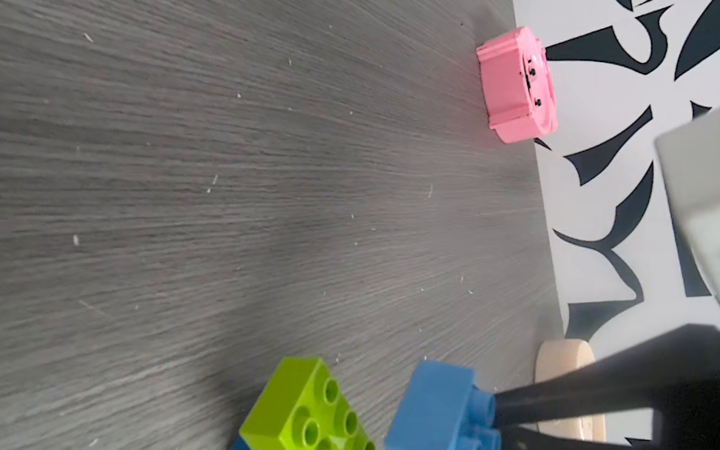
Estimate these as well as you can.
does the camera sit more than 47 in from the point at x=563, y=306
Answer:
no
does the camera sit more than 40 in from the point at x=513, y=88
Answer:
no
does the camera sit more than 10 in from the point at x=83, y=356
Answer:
no
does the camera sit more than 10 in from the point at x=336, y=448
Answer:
no
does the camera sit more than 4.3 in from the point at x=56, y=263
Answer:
yes
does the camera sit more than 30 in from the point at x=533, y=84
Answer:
no
